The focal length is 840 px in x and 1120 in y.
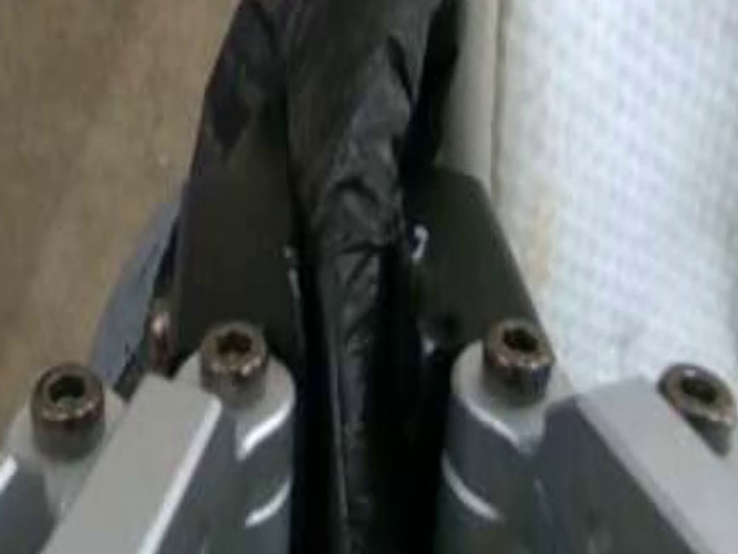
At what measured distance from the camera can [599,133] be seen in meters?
0.139

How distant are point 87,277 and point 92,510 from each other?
57.5 centimetres

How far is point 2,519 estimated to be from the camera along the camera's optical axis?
2.96 inches

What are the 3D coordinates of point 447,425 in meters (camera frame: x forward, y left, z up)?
(0.098, -0.008, -0.012)

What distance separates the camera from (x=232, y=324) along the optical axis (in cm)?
9.5

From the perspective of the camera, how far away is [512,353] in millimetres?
97

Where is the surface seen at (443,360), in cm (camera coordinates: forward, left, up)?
(10.0, -0.8, -0.7)

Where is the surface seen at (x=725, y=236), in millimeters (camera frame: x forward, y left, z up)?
(156, -61, 6)

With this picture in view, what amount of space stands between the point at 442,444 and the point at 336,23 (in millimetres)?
46

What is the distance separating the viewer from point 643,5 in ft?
0.454

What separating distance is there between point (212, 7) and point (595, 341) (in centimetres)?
68.6

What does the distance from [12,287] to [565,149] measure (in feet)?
1.749

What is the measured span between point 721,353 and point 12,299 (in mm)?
526

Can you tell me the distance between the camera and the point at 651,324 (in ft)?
0.499

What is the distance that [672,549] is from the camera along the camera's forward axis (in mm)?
74

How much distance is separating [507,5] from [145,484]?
0.259 feet

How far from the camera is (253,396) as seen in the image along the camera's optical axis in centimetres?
9.1

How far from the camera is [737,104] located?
14.9 centimetres
